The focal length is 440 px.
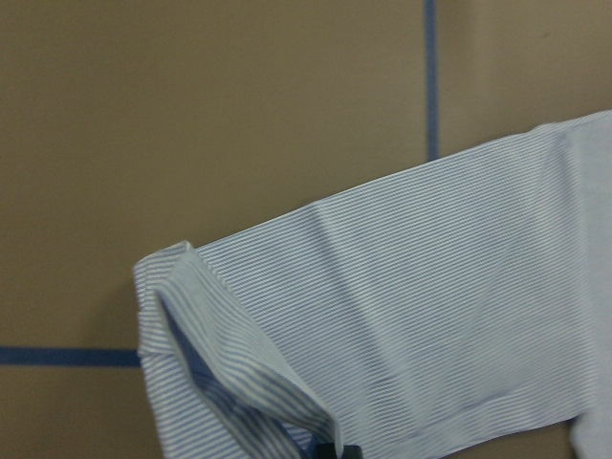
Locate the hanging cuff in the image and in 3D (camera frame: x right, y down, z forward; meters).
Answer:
[221, 374], at (-0.034, 0.057, 0.180)

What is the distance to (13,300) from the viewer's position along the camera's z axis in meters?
0.237

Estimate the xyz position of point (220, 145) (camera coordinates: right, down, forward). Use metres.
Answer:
(-0.055, -0.055, 0.285)

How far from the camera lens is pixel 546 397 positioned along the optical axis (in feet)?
0.973

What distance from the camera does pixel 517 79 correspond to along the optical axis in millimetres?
358

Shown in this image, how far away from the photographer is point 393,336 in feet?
0.924

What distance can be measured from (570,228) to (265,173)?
23.3 centimetres

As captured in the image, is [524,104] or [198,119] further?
[524,104]

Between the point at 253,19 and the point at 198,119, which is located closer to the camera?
the point at 198,119

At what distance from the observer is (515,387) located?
29.4cm

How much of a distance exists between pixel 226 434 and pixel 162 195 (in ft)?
0.465

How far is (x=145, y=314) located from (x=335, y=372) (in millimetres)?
118

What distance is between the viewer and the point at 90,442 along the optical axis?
231mm

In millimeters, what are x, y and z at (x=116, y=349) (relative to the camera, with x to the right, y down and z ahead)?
(-104, 64, 244)

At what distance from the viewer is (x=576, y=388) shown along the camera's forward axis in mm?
305

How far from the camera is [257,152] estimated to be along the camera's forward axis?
290 millimetres

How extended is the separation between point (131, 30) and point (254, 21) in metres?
0.082

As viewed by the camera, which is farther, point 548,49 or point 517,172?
point 548,49
